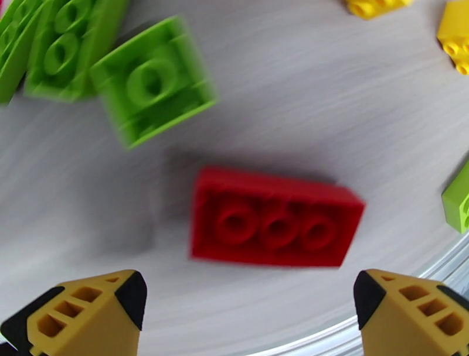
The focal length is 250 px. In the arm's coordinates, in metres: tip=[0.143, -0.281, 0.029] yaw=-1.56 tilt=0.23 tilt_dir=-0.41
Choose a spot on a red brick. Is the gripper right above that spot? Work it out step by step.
Red brick: at (272, 219)
Spot straight below the gripper: (240, 263)
Error right in the picture ≈ 0.009 m
Error up in the picture ≈ 0.034 m
Picture right, in the arm's axes = (cos(yaw), sin(yaw)) = (cos(-1.56), sin(-1.56)) = (0.011, -1.000)
Picture up, in the arm's axes = (-sin(yaw), cos(yaw)) = (1.000, 0.011)
Move = error right × picture right + error up × picture up = 0.009 × (0.011, -1.000) + 0.034 × (1.000, 0.011) = (0.034, -0.009) m
Target = tip + move = (0.143, -0.281) + (0.034, -0.009) = (0.177, -0.290) m
Length of the move = √(0.034² + (-0.009)²) = 0.035 m
Lined up (within 0.02 m)? 0.035 ≥ 0.02, so no
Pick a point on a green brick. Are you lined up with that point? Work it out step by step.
Green brick: at (150, 88)
Spot straight below the gripper: (240, 263)
Error right in the picture ≈ -0.031 m
Error up in the picture ≈ 0.079 m
Picture right, in the arm's axes = (cos(yaw), sin(yaw)) = (cos(-1.56), sin(-1.56)) = (0.011, -1.000)
Picture up, in the arm's axes = (-sin(yaw), cos(yaw)) = (1.000, 0.011)
Move = error right × picture right + error up × picture up = -0.031 × (0.011, -1.000) + 0.079 × (1.000, 0.011) = (0.079, 0.032) m
Target = tip + move = (0.143, -0.281) + (0.079, 0.032) = (0.222, -0.249) m
Length of the move = √(0.079² + 0.032²) = 0.085 m
Lined up (within 0.02 m)? 0.085 ≥ 0.02, so no
